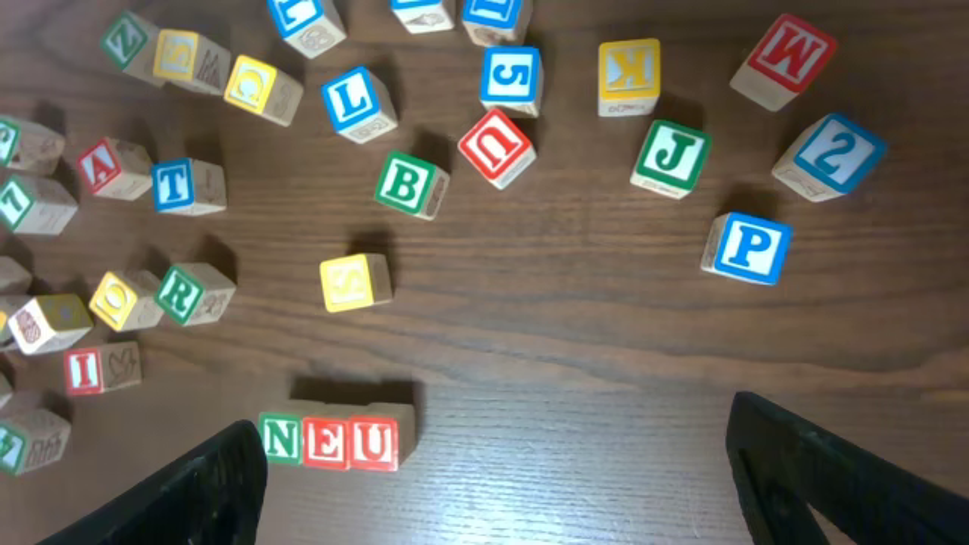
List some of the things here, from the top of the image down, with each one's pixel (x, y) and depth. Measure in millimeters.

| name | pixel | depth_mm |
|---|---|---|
| wooden letter block | [130, 43] | 317 |
| wooden letter block | [792, 53] | 234 |
| wooden letter block | [191, 61] | 307 |
| wooden letter block | [630, 73] | 250 |
| wooden letter block | [262, 90] | 296 |
| wooden letter block | [361, 109] | 282 |
| wooden letter block | [494, 146] | 266 |
| wooden letter block | [835, 155] | 231 |
| wooden letter block | [673, 156] | 246 |
| wooden letter block | [409, 185] | 277 |
| wooden letter block | [182, 186] | 309 |
| wooden letter block | [28, 205] | 336 |
| wooden letter block | [742, 247] | 240 |
| wooden letter block | [191, 294] | 308 |
| wooden letter block | [124, 302] | 319 |
| wooden letter block | [109, 367] | 331 |

